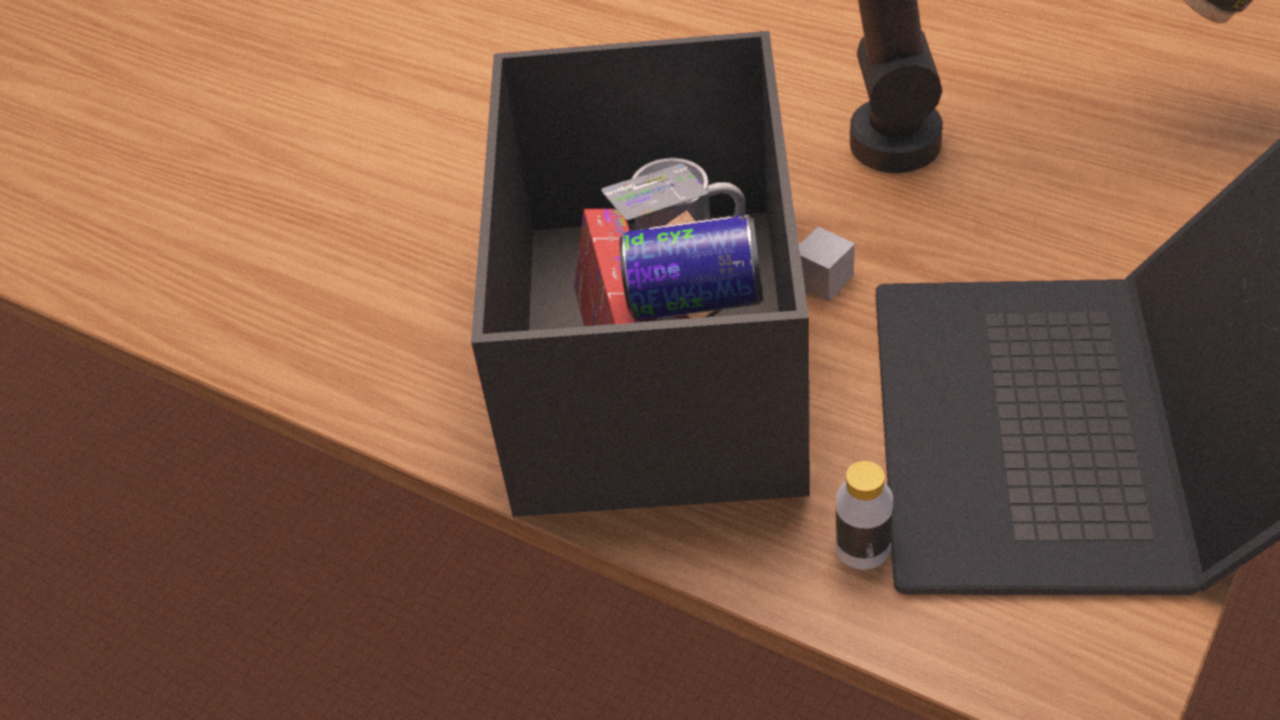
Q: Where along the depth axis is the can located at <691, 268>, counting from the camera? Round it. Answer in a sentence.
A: The can located at <691, 268> sits 1.2 m from the camera.
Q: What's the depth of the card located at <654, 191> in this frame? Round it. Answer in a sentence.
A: The card located at <654, 191> appears at a camera distance of 1.4 m.
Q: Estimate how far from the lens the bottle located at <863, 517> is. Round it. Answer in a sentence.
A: Judging by eye, the bottle located at <863, 517> is 1.2 m from the camera.
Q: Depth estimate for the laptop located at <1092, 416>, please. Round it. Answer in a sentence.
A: The distance from the camera to the laptop located at <1092, 416> comes out to 1.3 m.
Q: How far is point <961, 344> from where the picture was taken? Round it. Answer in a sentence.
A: Point <961, 344> has a depth from the camera of 1.4 m.
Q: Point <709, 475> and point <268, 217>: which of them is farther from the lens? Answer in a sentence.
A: Of point <709, 475> and point <268, 217>, the more remote from the camera is point <268, 217>.
